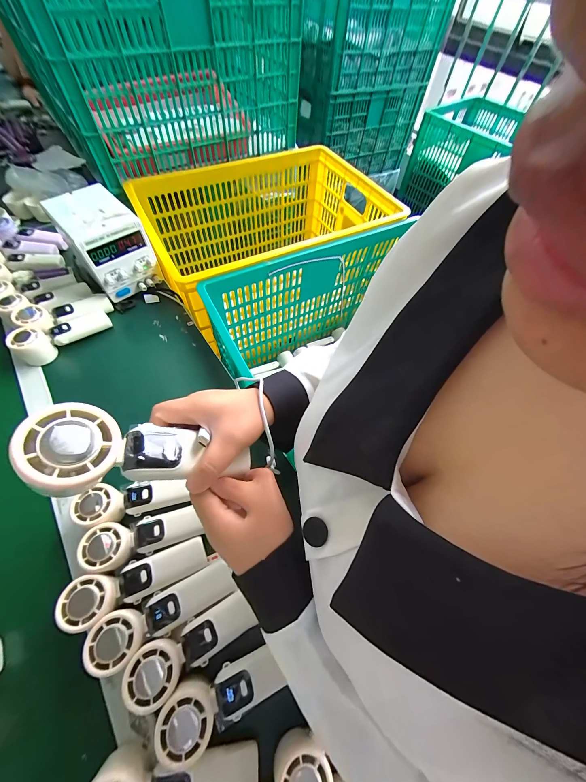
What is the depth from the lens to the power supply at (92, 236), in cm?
60.0
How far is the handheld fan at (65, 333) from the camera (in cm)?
55.4
